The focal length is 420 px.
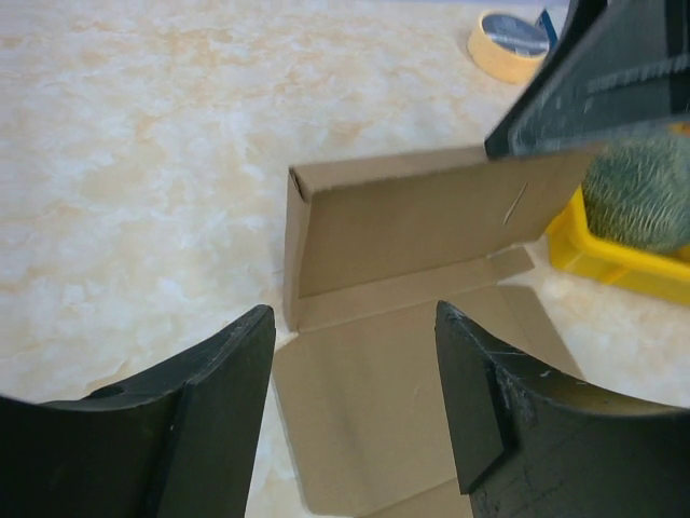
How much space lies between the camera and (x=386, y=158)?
0.247 meters

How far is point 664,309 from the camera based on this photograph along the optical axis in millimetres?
420

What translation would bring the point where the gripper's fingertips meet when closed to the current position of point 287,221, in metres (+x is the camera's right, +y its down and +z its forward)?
(-0.040, -0.042, 0.111)

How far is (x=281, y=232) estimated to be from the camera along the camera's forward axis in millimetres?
368

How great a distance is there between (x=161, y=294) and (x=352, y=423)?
0.561 feet

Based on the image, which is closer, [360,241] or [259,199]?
[360,241]

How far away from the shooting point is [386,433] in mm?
301

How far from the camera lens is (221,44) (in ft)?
1.567

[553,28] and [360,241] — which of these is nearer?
[360,241]

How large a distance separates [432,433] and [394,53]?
1.499 ft

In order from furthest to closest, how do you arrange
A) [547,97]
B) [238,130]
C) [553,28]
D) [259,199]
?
[553,28] → [238,130] → [259,199] → [547,97]

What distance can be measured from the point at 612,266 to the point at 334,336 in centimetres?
26.2

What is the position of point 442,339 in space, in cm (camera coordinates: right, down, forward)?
(2.9, 2.5, 13.5)

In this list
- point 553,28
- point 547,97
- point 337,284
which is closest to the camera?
point 547,97

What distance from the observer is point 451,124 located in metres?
0.492

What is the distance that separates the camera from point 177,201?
361mm

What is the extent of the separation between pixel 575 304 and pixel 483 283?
0.309 ft

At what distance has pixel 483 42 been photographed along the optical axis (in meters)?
0.547

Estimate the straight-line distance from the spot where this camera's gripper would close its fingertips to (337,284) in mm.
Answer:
194

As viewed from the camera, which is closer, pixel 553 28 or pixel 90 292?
pixel 90 292

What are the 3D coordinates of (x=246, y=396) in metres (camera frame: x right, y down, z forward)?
(-0.028, 0.036, 0.111)

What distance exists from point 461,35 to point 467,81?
107mm

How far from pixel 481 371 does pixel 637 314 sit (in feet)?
1.330

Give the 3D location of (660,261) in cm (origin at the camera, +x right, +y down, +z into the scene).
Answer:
(26.8, 0.2, 36.0)

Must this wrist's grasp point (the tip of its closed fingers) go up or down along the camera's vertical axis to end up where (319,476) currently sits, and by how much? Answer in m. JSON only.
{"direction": "down", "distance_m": 0.125}

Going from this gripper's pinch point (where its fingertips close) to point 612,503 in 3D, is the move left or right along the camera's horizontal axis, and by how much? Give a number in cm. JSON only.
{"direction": "right", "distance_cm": 3.2}

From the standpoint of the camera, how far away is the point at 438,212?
301 millimetres
